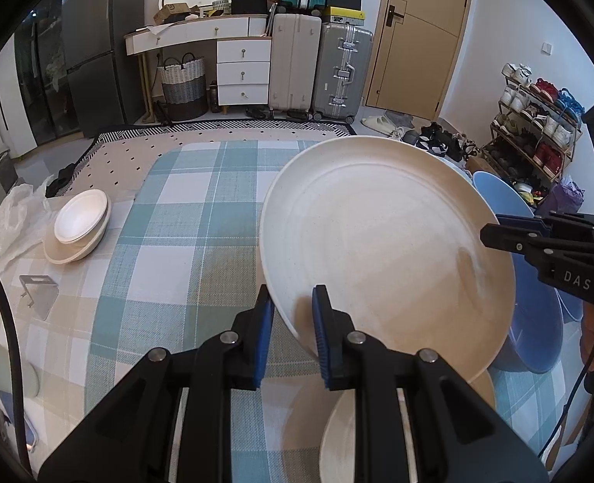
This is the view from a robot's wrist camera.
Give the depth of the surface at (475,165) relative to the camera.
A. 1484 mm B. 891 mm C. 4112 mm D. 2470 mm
A.
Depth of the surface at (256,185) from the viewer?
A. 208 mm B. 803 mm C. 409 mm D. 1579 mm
C.
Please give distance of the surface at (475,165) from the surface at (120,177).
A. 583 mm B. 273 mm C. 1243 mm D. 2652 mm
D.
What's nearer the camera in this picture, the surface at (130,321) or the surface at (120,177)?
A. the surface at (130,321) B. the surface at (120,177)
A.
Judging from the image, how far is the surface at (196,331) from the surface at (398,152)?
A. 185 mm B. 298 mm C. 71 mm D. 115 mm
B.
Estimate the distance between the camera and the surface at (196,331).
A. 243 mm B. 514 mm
A.
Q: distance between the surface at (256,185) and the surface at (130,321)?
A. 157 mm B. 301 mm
B.
